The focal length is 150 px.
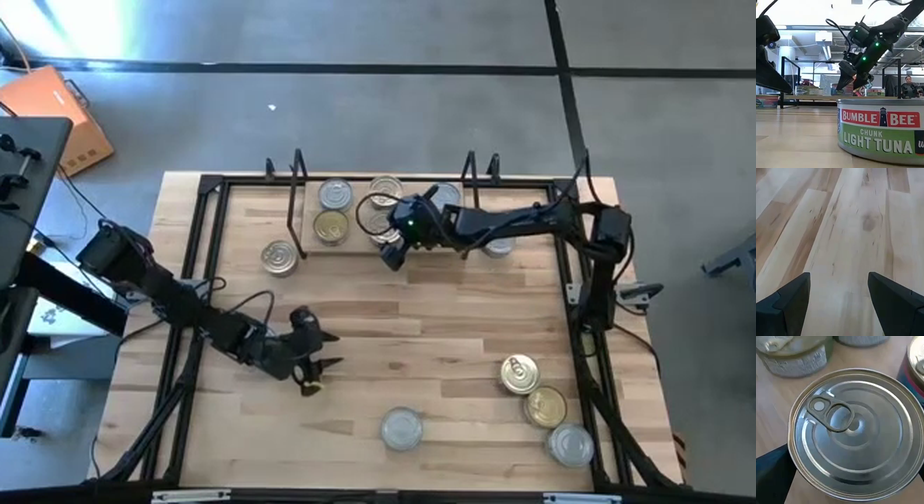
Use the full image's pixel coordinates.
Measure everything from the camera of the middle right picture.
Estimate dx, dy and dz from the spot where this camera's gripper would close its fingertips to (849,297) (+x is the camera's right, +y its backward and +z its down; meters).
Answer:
(0.008, -0.041, 0.025)

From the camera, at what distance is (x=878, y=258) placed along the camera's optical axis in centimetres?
18.3

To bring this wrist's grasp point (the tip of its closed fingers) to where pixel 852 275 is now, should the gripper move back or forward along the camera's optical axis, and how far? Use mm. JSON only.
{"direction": "forward", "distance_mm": 56}

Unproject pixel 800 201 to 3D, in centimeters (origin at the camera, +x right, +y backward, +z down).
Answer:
(-6.2, -23.1, -7.8)

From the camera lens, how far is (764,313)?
42mm

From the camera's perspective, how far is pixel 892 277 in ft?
0.558

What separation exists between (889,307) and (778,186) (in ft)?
0.837

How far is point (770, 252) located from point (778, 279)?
3.8cm

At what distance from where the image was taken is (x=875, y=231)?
0.210 m

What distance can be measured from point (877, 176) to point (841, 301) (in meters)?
0.259

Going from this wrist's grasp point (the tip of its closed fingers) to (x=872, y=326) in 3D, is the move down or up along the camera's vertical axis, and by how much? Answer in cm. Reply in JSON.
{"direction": "down", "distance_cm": 4.7}

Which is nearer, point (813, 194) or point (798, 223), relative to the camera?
point (798, 223)

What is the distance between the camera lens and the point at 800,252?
17.5 cm

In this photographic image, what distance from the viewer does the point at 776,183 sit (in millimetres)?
254

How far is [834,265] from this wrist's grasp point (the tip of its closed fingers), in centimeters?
6.1

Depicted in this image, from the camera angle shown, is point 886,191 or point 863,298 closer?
point 863,298

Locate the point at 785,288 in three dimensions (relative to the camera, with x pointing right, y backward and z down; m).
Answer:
(-0.028, -0.075, 0.019)

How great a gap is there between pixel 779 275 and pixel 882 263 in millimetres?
117

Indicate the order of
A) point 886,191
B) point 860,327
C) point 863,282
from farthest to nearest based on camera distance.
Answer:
point 886,191
point 863,282
point 860,327

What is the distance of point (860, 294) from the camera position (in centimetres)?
15.4

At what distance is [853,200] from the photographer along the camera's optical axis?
0.808ft

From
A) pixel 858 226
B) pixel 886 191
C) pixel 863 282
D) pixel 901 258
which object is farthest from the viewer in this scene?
pixel 886 191

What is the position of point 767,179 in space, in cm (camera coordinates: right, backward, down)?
(-13.0, -26.0, -13.1)

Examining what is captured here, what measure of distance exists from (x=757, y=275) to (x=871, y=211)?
181mm

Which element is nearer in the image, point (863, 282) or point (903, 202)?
point (863, 282)

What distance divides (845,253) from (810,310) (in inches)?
2.99

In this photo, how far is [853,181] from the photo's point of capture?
0.282m
